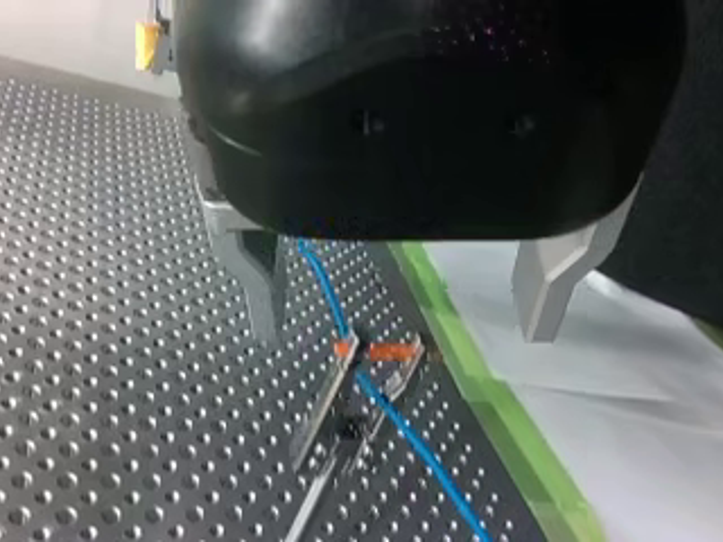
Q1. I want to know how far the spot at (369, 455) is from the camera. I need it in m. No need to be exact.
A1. around 0.25 m

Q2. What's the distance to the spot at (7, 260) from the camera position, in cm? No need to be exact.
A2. around 45 cm

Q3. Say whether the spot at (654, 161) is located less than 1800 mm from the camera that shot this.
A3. yes

